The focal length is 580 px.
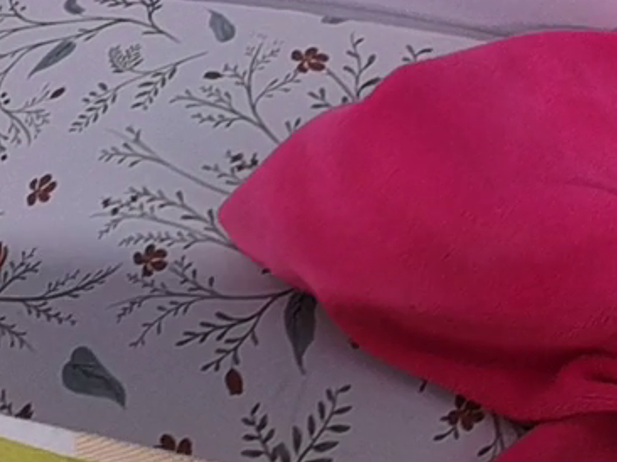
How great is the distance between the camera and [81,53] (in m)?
0.299

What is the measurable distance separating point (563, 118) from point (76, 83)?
0.242 metres

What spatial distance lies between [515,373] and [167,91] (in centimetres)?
20.6

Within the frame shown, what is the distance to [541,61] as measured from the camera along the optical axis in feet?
0.744

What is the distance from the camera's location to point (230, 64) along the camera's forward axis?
0.282m

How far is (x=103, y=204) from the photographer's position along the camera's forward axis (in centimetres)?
24.7

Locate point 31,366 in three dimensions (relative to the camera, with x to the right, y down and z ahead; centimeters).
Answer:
(-11.4, 5.5, 21.3)

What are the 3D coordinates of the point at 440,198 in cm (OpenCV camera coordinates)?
(4.1, -1.0, 17.4)

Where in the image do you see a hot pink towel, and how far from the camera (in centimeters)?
(589, 282), 17.1 centimeters

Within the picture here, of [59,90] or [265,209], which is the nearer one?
[265,209]

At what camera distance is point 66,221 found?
0.245 m

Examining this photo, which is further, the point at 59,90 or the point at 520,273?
the point at 59,90

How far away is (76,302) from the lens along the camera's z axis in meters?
0.226

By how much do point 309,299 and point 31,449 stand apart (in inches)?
4.59

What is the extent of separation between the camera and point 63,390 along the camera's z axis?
208 millimetres

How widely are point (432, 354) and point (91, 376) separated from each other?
0.130 m

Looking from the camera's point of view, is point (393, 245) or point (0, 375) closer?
point (393, 245)

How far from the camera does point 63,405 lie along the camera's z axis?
0.205 m
